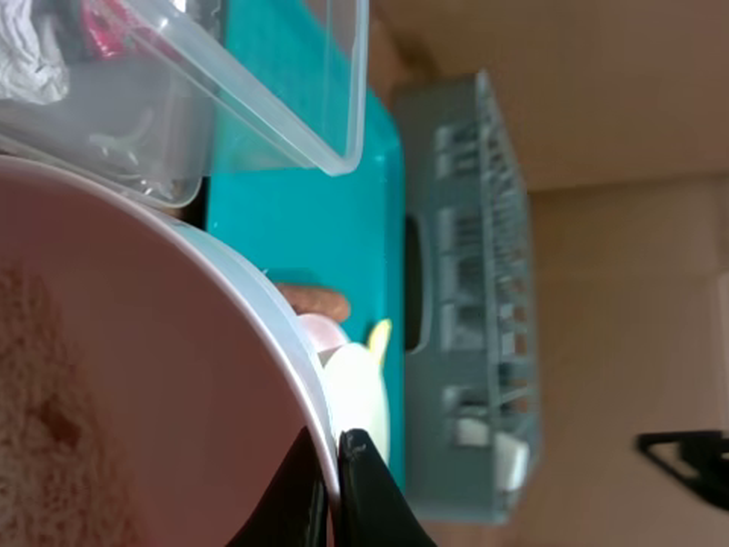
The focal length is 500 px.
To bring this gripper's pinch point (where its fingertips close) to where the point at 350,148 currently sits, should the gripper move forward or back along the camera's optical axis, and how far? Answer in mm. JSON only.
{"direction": "forward", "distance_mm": 97}

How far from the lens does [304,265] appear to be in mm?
339

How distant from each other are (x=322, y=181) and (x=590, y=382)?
892mm

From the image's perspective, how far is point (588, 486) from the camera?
101.4 centimetres

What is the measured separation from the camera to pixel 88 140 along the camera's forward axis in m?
0.183

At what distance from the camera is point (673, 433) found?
1.450 ft

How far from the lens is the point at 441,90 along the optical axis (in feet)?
1.881

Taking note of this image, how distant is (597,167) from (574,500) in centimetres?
66.9

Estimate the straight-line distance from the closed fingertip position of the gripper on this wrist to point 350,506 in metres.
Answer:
0.030

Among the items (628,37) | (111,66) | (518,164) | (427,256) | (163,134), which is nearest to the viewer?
(111,66)

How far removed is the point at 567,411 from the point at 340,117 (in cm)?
102.2

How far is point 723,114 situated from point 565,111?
247 millimetres

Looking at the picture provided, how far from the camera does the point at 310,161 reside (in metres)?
0.174

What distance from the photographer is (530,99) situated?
2.467 feet

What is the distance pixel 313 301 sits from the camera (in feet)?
1.014

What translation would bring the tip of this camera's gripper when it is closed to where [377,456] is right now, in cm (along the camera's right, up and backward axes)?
(0.8, 0.5, 1.5)

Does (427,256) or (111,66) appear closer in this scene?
(111,66)

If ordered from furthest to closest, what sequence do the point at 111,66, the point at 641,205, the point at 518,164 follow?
1. the point at 641,205
2. the point at 518,164
3. the point at 111,66

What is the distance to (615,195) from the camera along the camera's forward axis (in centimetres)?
109.4

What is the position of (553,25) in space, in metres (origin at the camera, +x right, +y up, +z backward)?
(0.224, 0.295, -0.597)

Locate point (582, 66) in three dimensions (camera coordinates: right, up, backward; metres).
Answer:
(0.290, 0.277, -0.673)

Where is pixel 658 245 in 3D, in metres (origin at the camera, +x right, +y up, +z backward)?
(0.604, 0.058, -1.046)

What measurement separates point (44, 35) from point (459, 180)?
448mm

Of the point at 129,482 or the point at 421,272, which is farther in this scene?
the point at 421,272

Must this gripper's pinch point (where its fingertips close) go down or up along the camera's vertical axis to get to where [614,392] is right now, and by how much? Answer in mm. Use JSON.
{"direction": "down", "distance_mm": 209}

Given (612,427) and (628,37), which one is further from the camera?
(612,427)

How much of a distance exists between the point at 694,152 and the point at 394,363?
77.5cm
